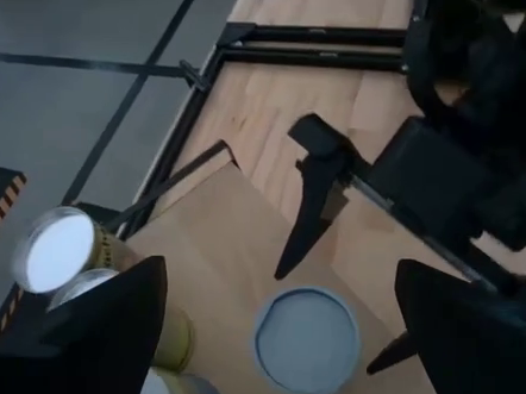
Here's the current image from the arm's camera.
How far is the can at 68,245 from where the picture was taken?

about 275 millimeters

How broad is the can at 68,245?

about 70 millimeters

